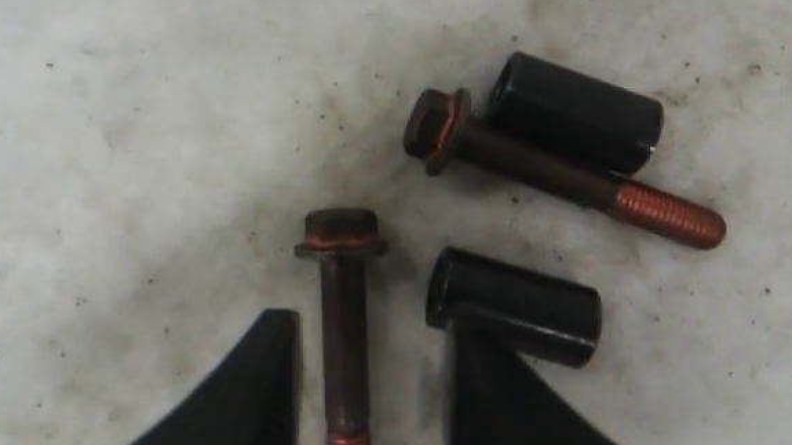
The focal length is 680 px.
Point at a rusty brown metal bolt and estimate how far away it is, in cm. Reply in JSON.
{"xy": [342, 318], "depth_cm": 14.3}
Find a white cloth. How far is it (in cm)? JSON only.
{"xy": [98, 72], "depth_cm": 15.5}
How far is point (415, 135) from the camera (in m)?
0.144
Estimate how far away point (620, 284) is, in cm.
15.7
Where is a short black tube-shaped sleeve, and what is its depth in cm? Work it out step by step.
Pixel: (515, 305)
Endpoints: (429, 283), (599, 333)
Span in the image = sqrt((599 - 429)**2 + (333 - 283)**2) = 177 px
Real span ~ 3.6 cm
Depth = focal length * real span / span in the image = 680 * 3.6 / 177 = 13.8 cm
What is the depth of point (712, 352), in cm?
15.7
